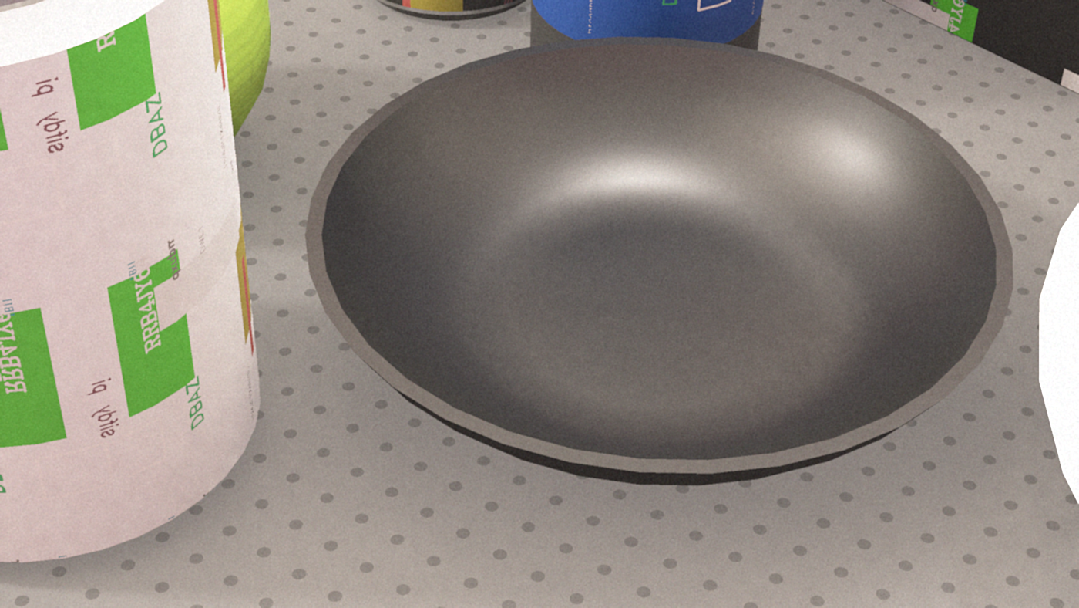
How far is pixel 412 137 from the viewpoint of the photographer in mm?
372

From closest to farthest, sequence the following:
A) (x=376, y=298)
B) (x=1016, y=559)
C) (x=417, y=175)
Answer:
(x=1016, y=559) → (x=376, y=298) → (x=417, y=175)

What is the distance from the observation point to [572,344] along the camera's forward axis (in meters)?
0.349

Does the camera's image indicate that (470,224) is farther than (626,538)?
Yes

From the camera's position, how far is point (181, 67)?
26.7 cm

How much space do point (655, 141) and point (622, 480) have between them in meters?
0.110

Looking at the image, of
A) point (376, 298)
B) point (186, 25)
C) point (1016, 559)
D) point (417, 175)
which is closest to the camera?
point (186, 25)

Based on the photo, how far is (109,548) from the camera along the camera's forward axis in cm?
31.3

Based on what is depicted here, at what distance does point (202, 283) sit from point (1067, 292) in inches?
6.20

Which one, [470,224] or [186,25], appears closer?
[186,25]

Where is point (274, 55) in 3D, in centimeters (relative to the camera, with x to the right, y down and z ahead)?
(-6.2, -5.8, 43.2)

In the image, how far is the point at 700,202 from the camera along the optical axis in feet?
1.257

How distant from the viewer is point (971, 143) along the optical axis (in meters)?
0.410

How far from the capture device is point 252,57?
371mm

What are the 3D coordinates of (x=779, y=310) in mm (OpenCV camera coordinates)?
(47, 1, 358)

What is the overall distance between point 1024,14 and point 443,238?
154 mm

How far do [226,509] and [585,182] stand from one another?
4.32 inches

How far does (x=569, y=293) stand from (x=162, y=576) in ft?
0.325

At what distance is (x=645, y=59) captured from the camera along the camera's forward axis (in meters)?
0.390

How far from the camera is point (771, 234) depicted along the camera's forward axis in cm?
37.6

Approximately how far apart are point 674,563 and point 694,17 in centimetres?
14.0

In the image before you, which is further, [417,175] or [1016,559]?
[417,175]

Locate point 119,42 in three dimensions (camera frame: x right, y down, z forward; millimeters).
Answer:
(-58, -36, 253)
